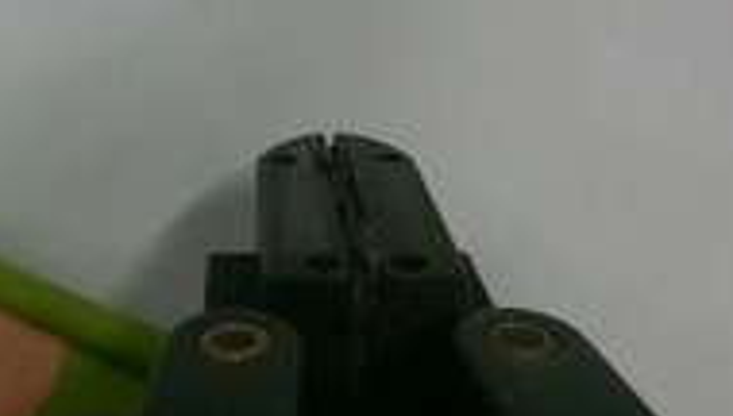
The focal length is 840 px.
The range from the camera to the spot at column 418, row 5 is 12.6 cm.
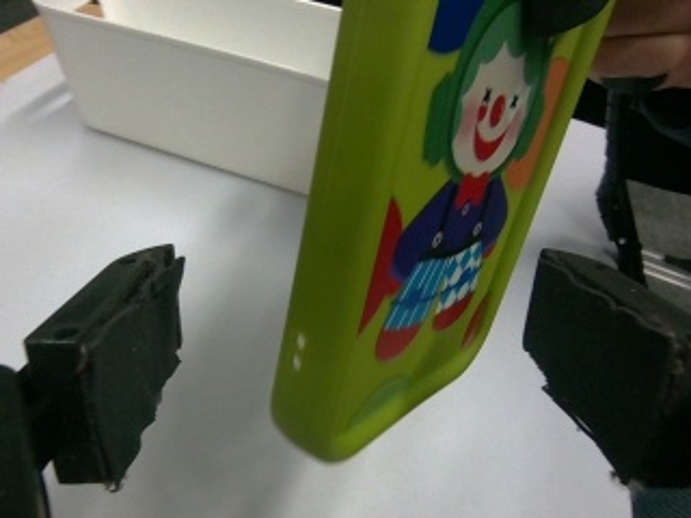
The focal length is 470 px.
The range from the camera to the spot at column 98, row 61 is 29.0 cm.
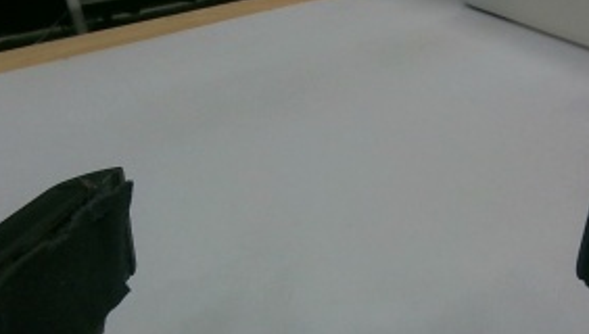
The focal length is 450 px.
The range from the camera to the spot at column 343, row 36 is 41.4 cm.
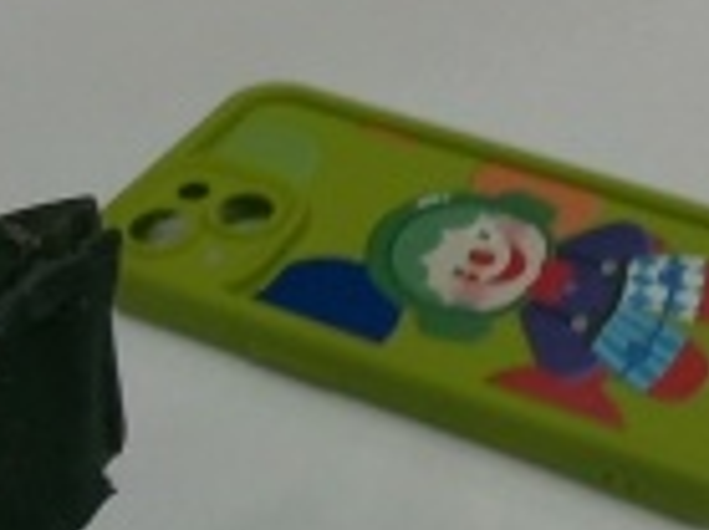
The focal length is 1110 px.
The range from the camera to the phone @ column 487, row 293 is 22.6 cm.
